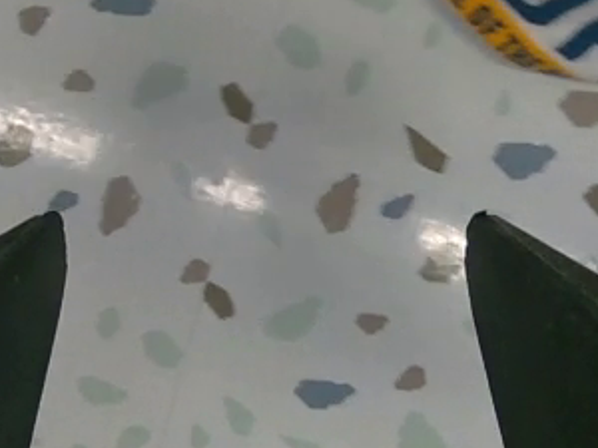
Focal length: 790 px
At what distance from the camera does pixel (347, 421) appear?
277 millimetres.
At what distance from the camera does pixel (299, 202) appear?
255 millimetres.
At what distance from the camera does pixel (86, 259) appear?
263 millimetres.
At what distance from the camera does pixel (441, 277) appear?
262 millimetres.
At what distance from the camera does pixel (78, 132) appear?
250 millimetres.
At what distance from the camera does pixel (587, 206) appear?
254 millimetres.
